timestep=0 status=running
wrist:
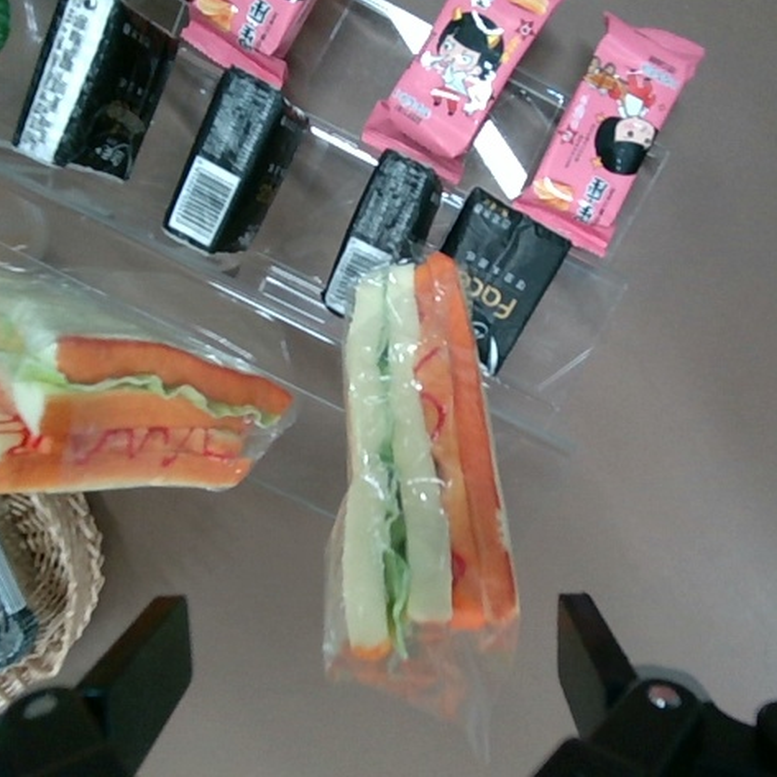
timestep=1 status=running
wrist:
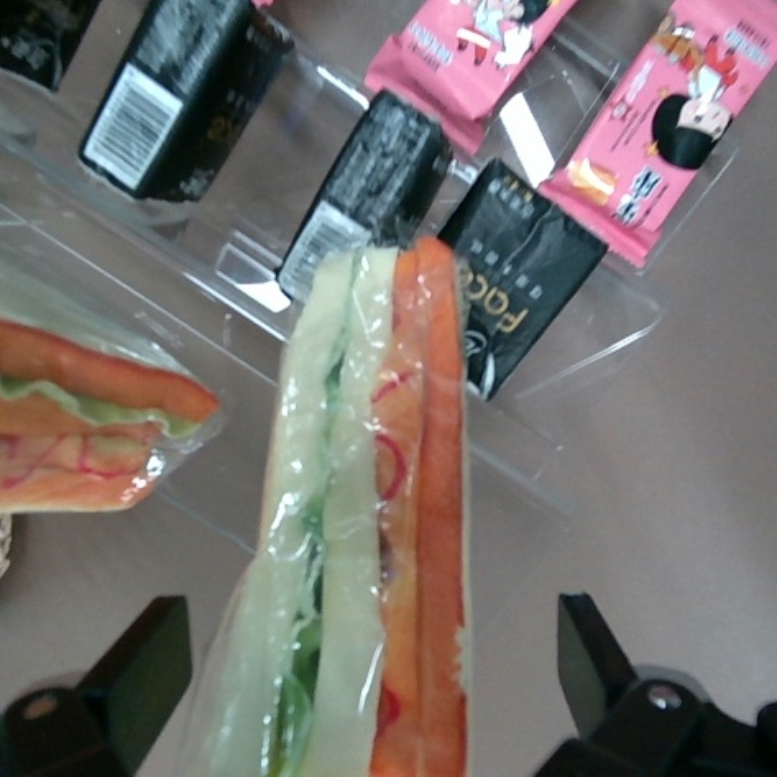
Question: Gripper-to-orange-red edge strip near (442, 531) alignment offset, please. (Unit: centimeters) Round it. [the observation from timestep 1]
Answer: right by 2; up by 2

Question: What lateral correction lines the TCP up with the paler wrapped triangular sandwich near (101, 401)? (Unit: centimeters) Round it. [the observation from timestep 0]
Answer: left by 8

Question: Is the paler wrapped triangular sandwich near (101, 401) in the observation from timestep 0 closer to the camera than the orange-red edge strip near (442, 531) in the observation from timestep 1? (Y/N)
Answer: N

